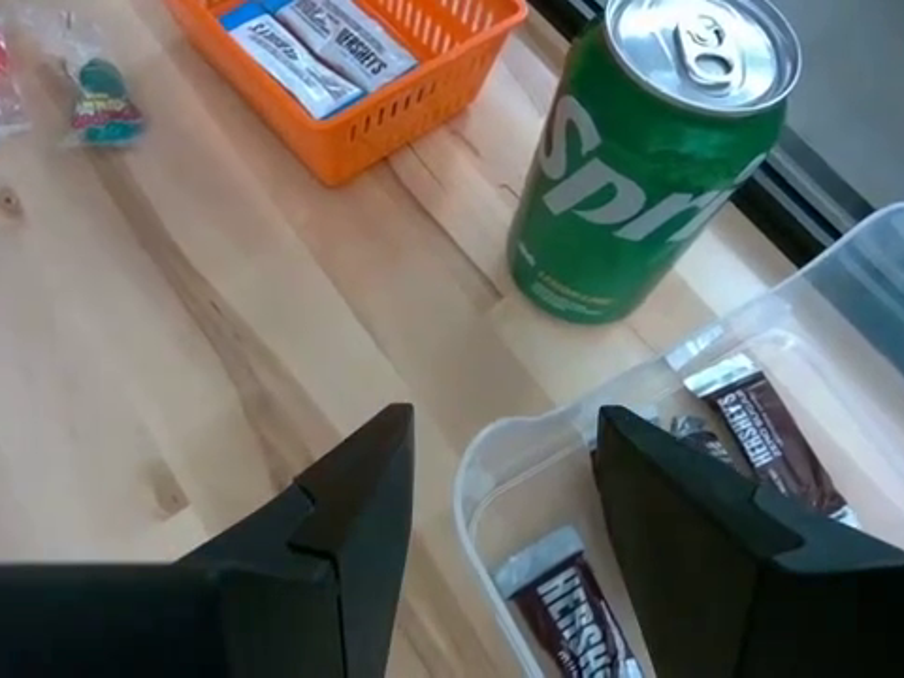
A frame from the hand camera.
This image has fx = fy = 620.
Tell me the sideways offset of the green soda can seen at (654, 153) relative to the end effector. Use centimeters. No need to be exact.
4 right
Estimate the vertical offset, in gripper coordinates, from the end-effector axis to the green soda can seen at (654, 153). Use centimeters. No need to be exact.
4 up
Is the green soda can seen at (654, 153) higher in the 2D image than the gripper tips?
yes
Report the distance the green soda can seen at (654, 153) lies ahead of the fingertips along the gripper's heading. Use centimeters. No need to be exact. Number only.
7
